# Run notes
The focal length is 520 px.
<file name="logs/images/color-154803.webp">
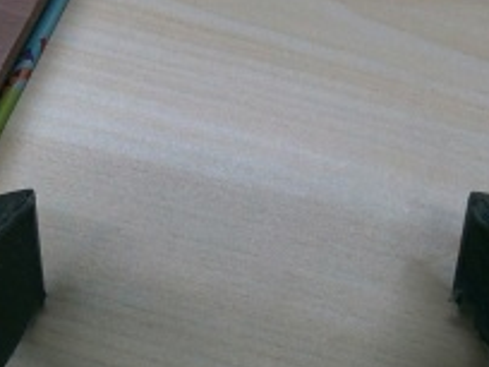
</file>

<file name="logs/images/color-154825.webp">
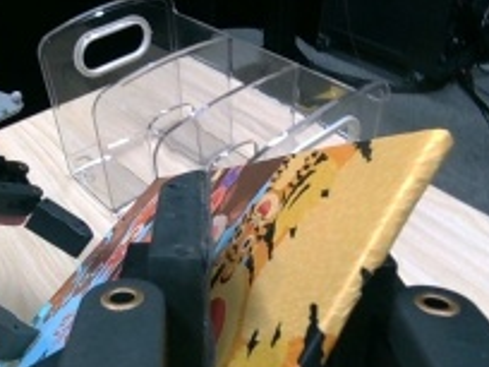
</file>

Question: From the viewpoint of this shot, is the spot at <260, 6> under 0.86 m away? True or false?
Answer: False

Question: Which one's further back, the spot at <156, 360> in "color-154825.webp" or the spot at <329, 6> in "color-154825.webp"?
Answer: The spot at <329, 6> in "color-154825.webp"

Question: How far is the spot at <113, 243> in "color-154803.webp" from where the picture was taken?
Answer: 0.109 m

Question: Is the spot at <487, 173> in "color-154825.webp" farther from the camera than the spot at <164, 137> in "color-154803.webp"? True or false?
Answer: True

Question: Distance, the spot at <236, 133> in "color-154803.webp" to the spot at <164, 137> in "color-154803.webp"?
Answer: 0.017 m

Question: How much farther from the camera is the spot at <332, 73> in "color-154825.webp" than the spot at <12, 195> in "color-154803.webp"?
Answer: 1.804 m

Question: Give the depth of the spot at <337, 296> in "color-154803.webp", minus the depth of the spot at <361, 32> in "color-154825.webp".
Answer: -1.775 m

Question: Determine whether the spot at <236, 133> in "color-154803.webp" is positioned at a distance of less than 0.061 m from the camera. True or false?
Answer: False

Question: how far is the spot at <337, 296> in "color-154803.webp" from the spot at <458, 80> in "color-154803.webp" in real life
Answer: 0.067 m

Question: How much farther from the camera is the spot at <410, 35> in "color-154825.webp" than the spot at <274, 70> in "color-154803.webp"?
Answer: 1.622 m

